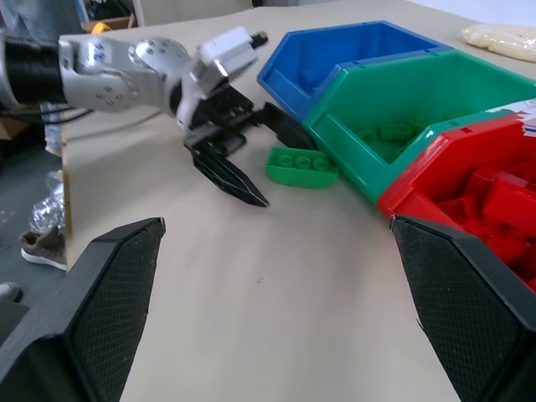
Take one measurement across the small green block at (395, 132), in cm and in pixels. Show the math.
Actual size: about 3.4 cm
Endpoints: (380, 132), (414, 132)
Apparent size = 414 - 380 = 34 px
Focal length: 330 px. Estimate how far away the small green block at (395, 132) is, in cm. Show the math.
Distance from the camera = focal length * actual size / apparent size = 330 * 3.4 / 34 = 33.0 cm
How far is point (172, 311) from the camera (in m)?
0.209
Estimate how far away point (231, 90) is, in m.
0.290
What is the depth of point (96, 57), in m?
0.293
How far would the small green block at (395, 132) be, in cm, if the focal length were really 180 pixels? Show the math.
Distance from the camera = focal length * actual size / apparent size = 180 * 3.4 / 34 = 18.0 cm
